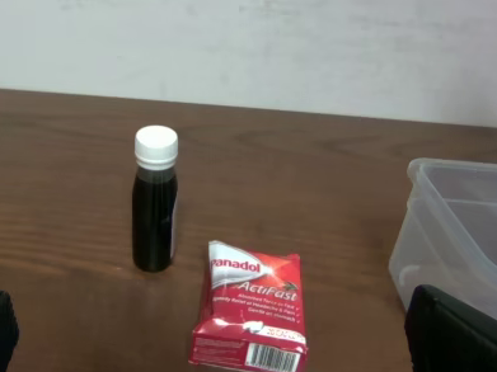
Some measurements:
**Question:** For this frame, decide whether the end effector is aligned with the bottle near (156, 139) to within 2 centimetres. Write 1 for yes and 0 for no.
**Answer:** 0

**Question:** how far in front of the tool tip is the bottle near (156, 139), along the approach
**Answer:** About 7.4 inches.

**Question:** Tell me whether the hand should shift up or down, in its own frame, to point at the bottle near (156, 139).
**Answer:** Down.

